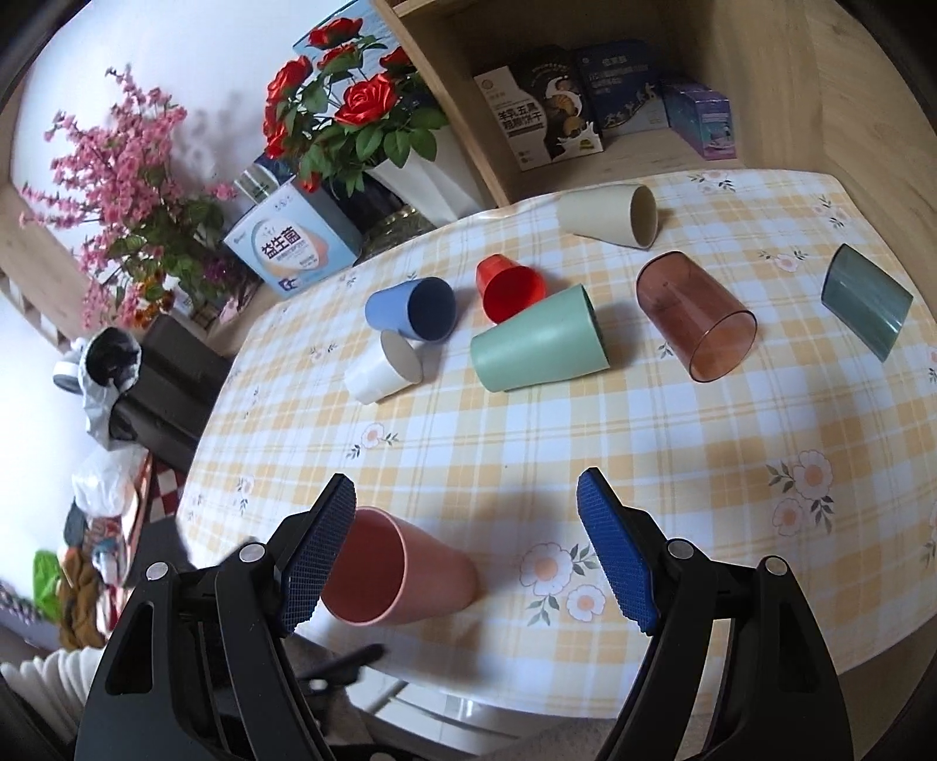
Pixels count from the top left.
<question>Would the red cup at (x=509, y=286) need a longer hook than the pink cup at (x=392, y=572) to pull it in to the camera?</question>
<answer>Yes</answer>
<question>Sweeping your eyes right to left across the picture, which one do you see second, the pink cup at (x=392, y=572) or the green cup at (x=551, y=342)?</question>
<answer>The pink cup</answer>
